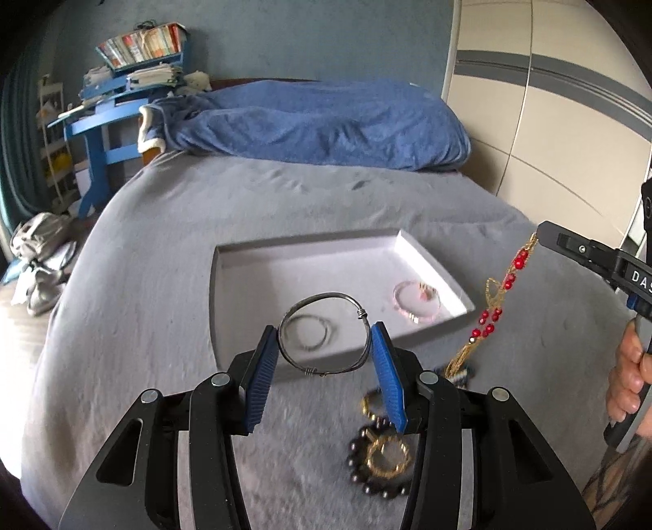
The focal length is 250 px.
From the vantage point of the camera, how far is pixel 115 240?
32.8 centimetres

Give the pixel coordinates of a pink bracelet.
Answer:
(415, 304)

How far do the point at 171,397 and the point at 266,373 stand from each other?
3.9cm

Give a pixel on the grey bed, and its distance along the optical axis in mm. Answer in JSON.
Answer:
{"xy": [142, 326], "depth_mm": 226}

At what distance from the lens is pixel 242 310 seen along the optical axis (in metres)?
0.275

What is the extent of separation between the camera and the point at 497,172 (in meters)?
1.268

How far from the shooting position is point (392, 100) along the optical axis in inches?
36.29

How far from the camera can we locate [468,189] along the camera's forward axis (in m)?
0.821

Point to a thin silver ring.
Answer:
[307, 331]

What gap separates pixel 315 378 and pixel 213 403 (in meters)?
0.173

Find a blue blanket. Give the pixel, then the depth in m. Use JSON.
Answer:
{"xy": [317, 126], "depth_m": 0.835}

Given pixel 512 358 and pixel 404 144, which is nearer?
pixel 512 358

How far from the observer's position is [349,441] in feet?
0.576

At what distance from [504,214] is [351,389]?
31.13 inches

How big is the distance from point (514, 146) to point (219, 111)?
5.281 ft

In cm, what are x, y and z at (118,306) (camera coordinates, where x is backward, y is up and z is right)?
(-23.3, -4.7, -26.1)

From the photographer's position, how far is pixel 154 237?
360 mm

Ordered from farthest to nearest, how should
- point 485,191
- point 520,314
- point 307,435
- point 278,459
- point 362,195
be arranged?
point 485,191, point 362,195, point 520,314, point 307,435, point 278,459

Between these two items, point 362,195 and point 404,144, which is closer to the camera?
point 362,195

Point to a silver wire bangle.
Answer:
[322,301]

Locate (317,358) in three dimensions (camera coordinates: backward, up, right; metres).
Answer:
(-0.199, -0.074, -0.007)

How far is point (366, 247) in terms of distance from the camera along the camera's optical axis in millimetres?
393

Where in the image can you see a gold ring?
[381, 465]
